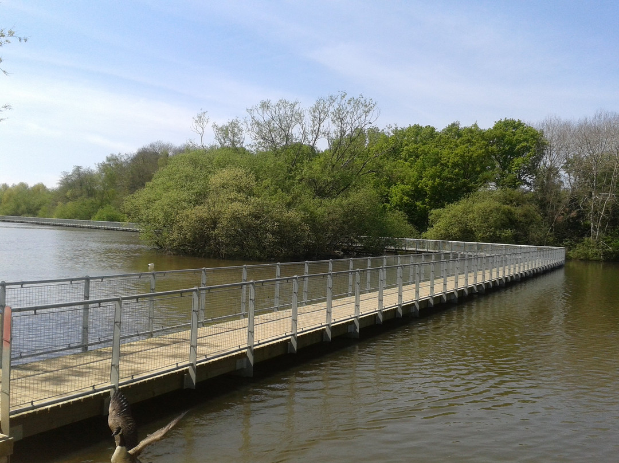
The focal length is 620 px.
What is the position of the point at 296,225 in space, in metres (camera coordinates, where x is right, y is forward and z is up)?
(-0.85, 40.72, 0.40)

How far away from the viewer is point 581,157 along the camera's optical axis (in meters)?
58.2

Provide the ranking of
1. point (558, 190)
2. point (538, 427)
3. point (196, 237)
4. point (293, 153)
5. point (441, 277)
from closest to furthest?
point (538, 427), point (441, 277), point (196, 237), point (293, 153), point (558, 190)

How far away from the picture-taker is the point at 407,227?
51438mm

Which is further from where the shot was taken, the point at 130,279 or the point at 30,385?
the point at 130,279

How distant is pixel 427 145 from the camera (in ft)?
221

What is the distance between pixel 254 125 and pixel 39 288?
41.8 metres

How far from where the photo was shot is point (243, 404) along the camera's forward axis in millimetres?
9469

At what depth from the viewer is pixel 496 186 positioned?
6438cm

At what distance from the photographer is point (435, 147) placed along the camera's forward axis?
220ft

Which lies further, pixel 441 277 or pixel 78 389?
pixel 441 277

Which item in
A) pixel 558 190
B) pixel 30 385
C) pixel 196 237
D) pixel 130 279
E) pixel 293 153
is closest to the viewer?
pixel 30 385

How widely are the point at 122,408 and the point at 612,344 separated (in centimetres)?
1347

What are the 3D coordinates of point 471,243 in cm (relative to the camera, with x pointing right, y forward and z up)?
(1220, 4622, -93)

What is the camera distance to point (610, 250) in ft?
182

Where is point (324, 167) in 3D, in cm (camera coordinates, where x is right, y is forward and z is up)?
(120, 4881, 507)

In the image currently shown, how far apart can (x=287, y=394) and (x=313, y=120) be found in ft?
138

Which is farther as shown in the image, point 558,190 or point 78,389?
point 558,190

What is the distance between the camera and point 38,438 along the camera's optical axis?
724 centimetres

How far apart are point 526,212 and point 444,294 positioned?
40.1 meters

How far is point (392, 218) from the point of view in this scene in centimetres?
5044

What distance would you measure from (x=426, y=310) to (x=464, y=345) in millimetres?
4997

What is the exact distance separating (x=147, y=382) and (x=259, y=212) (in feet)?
104
